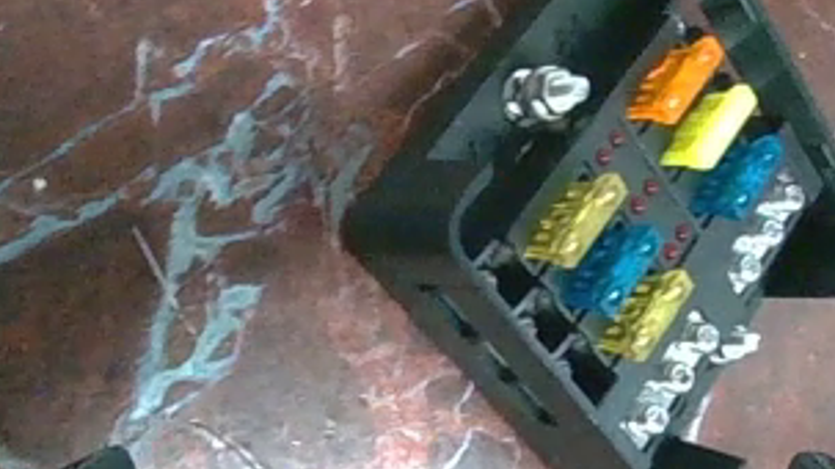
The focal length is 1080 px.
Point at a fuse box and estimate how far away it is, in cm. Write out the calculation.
Position in the image: (629, 177)
Edge pixels: (494, 404), (787, 53)
Apparent span = √((787 − 494)² + (404 − 53)²) = 457 px
True span ≈ 9.0 cm
Distance from the camera = focal length × true span / apparent span = 1080 × 9.0 / 457 = 21.3 cm
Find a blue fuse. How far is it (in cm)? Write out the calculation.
Position in the image: (621, 255)
Edge pixels: (582, 310), (640, 226)
Apparent span = √((640 − 582)² + (310 − 226)²) = 102 px
True span ≈ 1.9 cm
Distance from the camera = focal length × true span / apparent span = 1080 × 1.9 / 102 = 20.1 cm
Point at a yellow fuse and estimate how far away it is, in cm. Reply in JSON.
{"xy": [574, 222], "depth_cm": 18.2}
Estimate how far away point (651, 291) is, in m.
0.198
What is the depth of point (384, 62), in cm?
19.4
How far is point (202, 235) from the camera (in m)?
0.176
